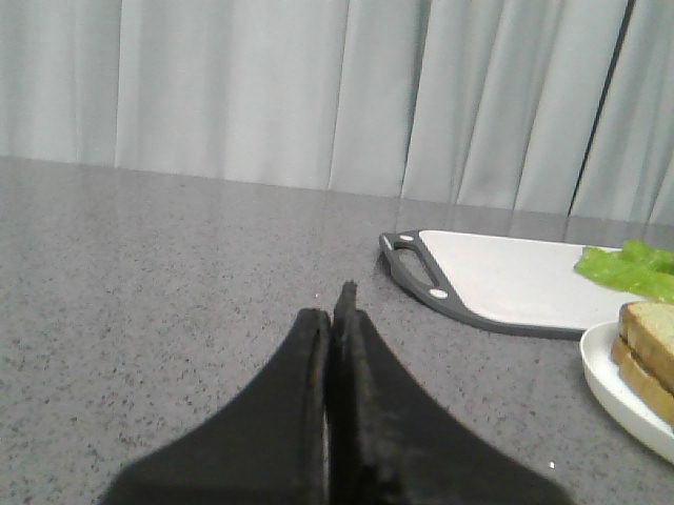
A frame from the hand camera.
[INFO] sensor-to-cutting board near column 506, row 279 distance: 19.6 inches.
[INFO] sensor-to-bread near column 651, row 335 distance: 13.1 inches.
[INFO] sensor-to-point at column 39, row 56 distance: 27.7 inches.
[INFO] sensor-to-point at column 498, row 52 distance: 29.6 inches.
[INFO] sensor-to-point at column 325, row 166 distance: 31.1 inches.
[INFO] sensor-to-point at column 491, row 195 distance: 32.6 inches.
